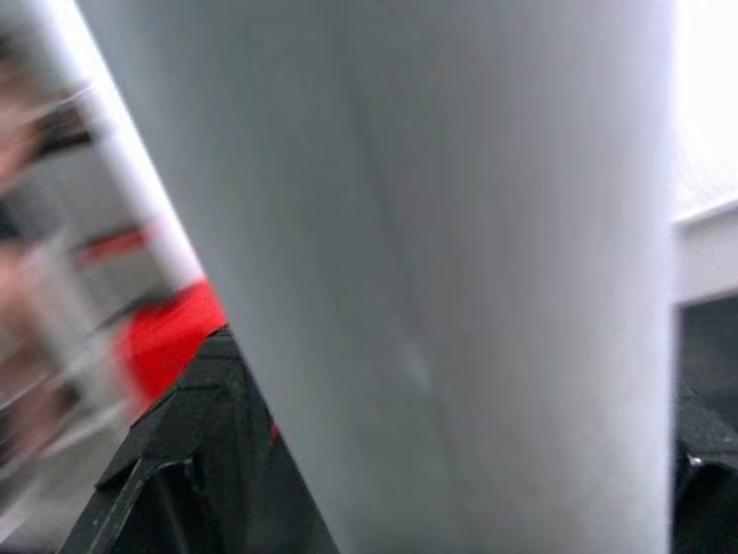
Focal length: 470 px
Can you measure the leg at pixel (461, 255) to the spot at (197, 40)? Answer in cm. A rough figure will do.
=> 3 centimetres
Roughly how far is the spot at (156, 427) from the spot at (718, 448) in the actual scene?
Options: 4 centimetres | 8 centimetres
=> 8 centimetres
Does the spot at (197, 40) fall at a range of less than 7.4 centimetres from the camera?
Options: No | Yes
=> Yes
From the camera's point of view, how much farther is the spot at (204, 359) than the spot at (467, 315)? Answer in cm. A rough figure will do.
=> 3 centimetres
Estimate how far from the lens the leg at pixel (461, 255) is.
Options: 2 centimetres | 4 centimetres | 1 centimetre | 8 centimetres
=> 4 centimetres
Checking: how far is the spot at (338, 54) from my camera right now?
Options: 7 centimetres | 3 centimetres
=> 3 centimetres
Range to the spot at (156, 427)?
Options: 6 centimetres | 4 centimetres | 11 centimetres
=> 6 centimetres
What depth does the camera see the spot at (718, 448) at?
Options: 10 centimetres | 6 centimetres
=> 6 centimetres
